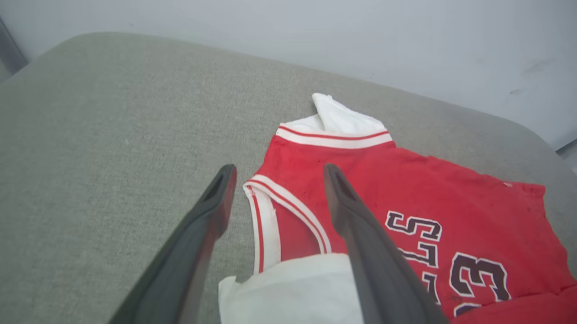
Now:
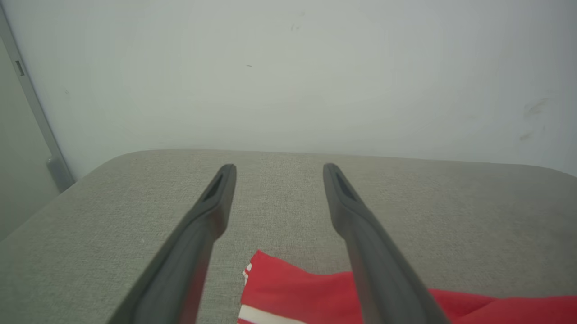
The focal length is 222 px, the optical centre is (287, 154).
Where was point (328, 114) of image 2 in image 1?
[336, 23]
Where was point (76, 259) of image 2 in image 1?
[49, 156]
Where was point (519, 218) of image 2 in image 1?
[492, 168]
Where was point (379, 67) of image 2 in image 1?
out of view
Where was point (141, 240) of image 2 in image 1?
[125, 141]
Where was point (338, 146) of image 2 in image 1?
[337, 65]
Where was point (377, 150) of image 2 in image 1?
[376, 77]
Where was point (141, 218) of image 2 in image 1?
[121, 117]
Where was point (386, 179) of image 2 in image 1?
[386, 111]
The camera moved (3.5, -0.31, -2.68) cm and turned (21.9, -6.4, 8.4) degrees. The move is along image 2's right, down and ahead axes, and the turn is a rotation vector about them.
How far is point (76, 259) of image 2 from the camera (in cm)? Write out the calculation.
In image 1: (49, 156)
Lens distortion: too large to triangulate
Depth by eye ≈ 23.7 cm
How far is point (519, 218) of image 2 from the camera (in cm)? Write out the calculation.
In image 1: (492, 168)
Lens distortion: too large to triangulate
Depth by eye ≈ 31.9 cm
